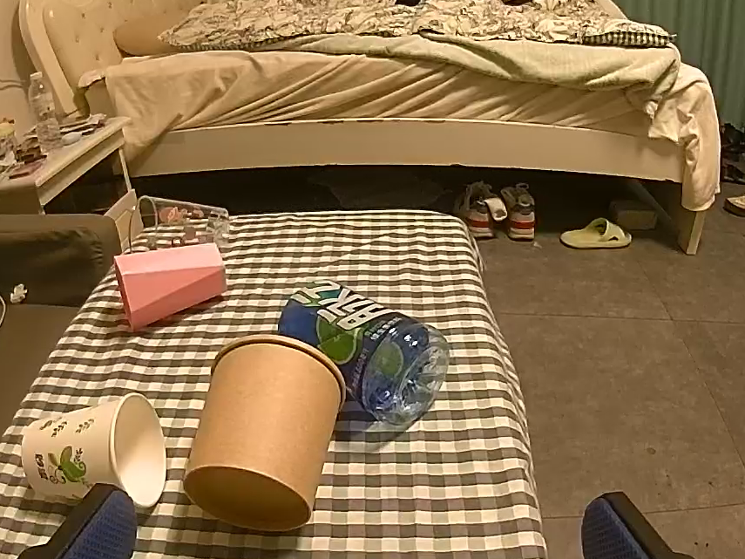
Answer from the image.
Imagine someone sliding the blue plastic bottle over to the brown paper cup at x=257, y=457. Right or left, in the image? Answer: Left
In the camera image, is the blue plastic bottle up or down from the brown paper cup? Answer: Up
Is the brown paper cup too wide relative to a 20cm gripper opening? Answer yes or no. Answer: No
